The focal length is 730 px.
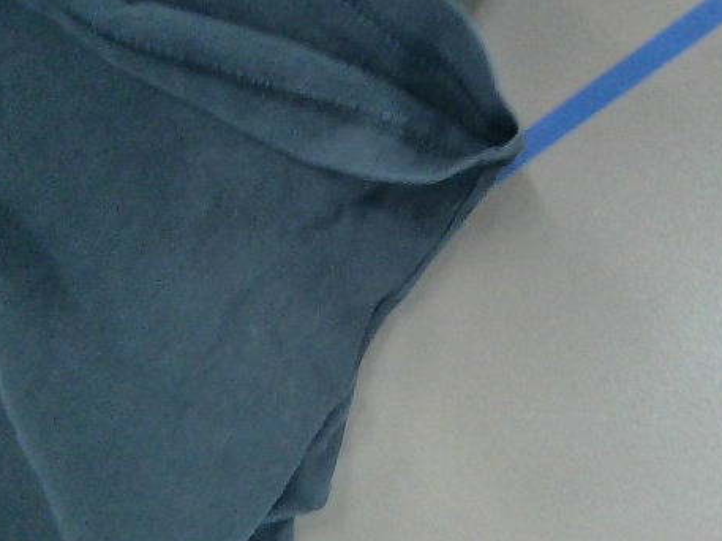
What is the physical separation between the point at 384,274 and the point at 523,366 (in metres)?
0.069

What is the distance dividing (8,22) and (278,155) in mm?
100

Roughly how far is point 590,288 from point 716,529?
10.8cm

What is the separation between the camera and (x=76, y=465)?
0.265 m

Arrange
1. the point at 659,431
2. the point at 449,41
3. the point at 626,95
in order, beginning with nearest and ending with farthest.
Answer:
1. the point at 449,41
2. the point at 626,95
3. the point at 659,431

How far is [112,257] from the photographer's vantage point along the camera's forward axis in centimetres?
25.5

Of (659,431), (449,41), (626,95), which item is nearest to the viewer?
(449,41)

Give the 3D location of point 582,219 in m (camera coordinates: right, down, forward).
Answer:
(0.081, -0.019, 0.267)

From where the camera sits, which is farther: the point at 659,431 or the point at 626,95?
the point at 659,431

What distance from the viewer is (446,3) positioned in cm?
22.6

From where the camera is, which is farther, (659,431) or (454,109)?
(659,431)

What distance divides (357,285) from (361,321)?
1.4cm

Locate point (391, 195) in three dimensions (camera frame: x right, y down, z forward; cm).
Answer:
(1.0, -2.5, 24.8)

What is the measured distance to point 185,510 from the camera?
0.878 feet

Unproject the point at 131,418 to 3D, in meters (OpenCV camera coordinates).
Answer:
(-0.082, 0.053, 0.262)

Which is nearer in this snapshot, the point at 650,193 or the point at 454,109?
the point at 454,109

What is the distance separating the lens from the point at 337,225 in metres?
0.250

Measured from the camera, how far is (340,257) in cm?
25.3

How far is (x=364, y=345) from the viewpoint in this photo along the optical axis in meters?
0.267

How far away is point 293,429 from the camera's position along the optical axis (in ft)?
0.880

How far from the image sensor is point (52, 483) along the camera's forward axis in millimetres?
268

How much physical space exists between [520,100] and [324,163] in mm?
77

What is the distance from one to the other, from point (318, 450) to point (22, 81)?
0.168 m
